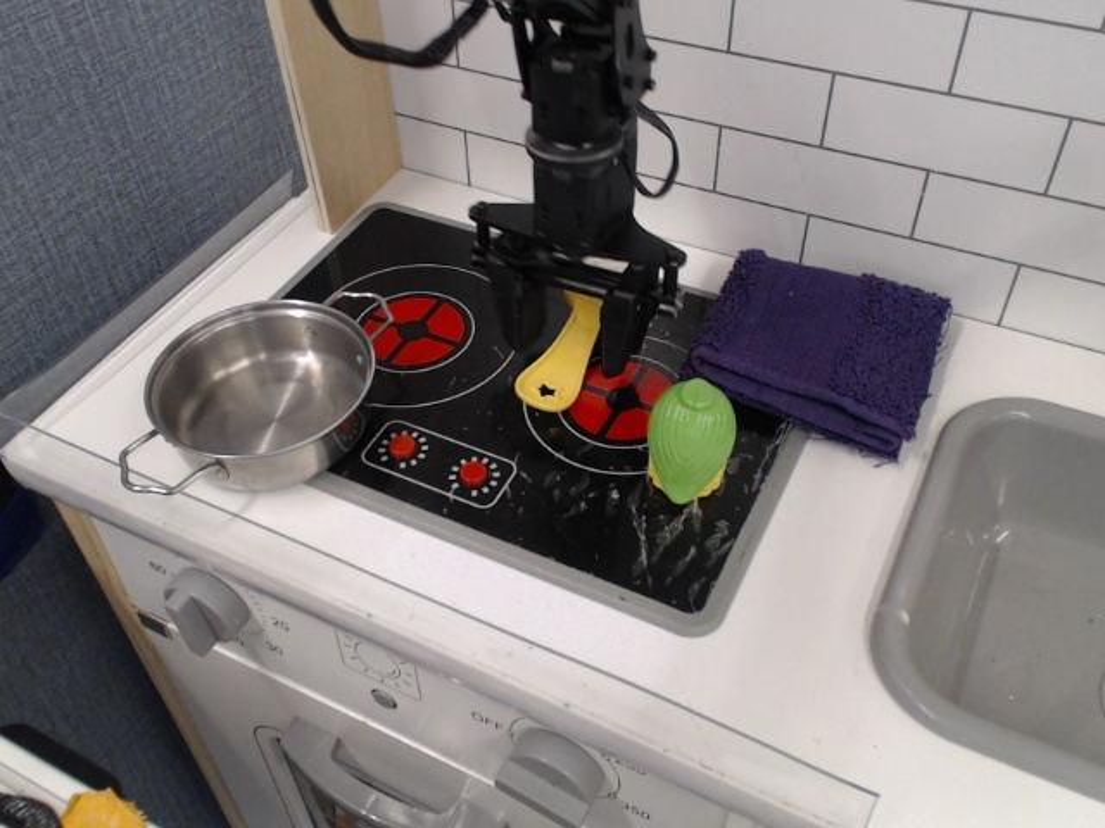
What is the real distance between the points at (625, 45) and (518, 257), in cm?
11.4
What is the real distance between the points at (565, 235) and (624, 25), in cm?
9.3
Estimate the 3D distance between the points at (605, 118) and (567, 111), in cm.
1.6
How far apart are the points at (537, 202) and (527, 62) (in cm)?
5.7
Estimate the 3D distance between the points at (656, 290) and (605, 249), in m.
0.029
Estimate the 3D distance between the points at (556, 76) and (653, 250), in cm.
8.4
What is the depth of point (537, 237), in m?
0.455
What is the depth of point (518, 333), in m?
0.493
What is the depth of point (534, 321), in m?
0.506
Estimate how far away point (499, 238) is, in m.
0.474
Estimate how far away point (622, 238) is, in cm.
45.2
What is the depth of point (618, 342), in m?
0.466
